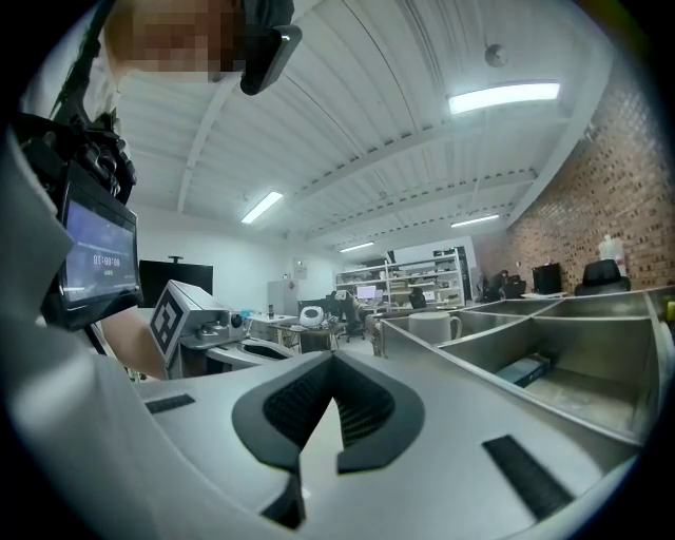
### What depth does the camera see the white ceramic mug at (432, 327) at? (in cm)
roughly 23.3 centimetres

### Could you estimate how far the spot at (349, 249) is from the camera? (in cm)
roughly 426.5 centimetres

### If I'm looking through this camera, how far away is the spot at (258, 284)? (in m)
roughly 3.187 metres

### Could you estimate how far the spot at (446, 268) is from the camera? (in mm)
roughly 3408 millimetres

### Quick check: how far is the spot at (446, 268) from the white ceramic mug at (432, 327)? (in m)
roughly 4.041 metres

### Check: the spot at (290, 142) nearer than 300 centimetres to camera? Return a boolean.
true

